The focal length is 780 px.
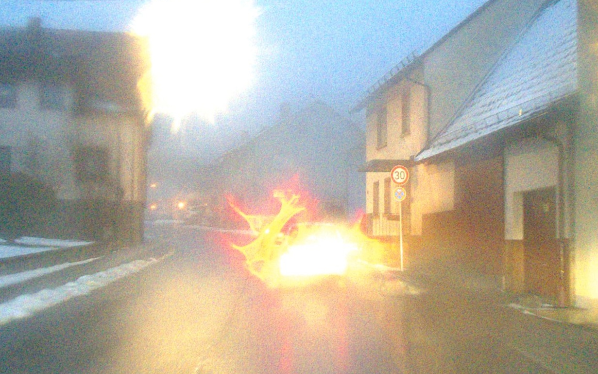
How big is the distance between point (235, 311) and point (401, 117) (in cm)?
1567

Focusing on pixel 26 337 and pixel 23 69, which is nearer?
pixel 26 337

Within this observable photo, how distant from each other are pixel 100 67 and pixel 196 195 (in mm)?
37784

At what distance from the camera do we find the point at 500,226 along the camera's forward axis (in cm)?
1793

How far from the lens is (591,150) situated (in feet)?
45.1

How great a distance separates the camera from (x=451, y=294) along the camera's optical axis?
16.7m

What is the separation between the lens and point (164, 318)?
1214cm

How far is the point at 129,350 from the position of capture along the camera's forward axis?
9.41 m

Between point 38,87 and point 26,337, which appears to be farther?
point 38,87

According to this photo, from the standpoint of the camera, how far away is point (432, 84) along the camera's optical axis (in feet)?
81.2

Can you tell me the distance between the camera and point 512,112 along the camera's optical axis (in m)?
18.7

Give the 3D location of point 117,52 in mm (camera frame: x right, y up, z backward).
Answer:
(-8580, 6049, -37901)

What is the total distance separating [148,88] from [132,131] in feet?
7.66

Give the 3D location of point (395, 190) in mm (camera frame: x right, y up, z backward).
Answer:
(3046, -102, -24622)

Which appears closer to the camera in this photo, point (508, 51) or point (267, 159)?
point (508, 51)

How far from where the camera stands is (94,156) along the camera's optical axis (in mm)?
34491

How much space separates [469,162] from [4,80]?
21761mm

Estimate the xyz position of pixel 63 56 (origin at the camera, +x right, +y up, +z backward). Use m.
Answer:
(-10.90, 5.74, -37.32)

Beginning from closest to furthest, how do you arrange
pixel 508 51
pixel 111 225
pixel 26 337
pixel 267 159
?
pixel 26 337 < pixel 508 51 < pixel 111 225 < pixel 267 159

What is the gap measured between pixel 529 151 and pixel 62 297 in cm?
984

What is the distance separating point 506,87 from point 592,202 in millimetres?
8600

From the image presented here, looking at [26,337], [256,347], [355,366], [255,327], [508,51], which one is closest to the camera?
[355,366]

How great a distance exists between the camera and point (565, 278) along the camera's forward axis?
1440 cm
